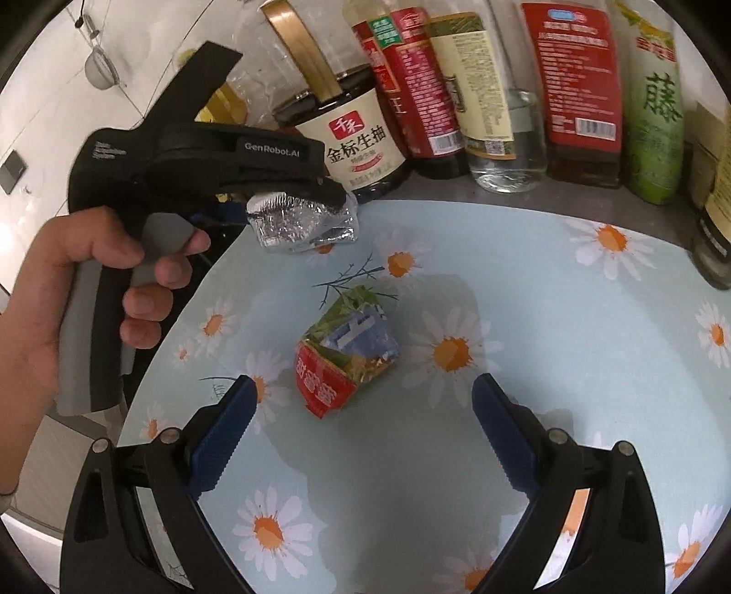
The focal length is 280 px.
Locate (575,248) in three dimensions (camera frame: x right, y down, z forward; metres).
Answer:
(0.132, -0.034, 0.135)

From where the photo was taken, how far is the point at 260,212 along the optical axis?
0.204 m

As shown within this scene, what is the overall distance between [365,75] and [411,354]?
21.5 cm

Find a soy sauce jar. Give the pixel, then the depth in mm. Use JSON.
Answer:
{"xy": [357, 142], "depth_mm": 200}

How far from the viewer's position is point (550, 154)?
0.153 meters

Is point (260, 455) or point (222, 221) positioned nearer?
point (260, 455)

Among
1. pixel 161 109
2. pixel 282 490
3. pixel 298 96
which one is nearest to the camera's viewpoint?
pixel 161 109

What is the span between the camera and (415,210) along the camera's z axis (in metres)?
0.215

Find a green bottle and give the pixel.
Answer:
(654, 114)

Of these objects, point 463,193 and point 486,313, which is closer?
point 486,313

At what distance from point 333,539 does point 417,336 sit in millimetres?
121

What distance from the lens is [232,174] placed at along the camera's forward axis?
0.356 ft

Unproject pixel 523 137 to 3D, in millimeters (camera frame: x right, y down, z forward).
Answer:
(107, -109, 140)

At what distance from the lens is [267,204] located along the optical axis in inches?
7.91

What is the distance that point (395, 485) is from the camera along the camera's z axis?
0.112m

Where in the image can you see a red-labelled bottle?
(576, 82)

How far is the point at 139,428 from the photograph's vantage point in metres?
0.219

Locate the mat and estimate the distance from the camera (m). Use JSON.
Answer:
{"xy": [548, 320], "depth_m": 0.123}

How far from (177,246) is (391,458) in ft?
0.506

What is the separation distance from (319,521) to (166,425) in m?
0.187

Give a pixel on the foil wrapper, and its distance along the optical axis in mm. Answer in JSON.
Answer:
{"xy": [297, 224], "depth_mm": 200}

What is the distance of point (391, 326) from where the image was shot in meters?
0.164
